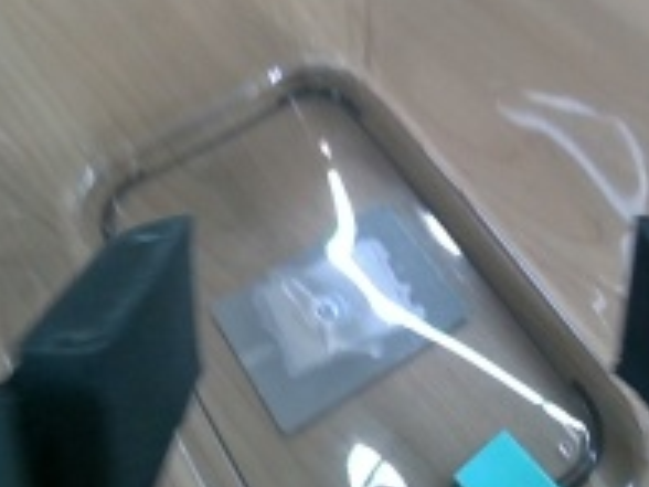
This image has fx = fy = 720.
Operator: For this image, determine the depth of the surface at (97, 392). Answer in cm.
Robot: 7.0 centimetres
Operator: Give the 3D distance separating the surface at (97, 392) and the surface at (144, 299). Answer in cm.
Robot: 1.4 centimetres
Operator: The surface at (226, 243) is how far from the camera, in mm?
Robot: 254 millimetres
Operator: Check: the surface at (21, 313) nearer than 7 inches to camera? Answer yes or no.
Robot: no
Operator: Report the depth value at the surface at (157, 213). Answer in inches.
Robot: 10.3 inches
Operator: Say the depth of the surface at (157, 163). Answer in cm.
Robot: 27.1 centimetres
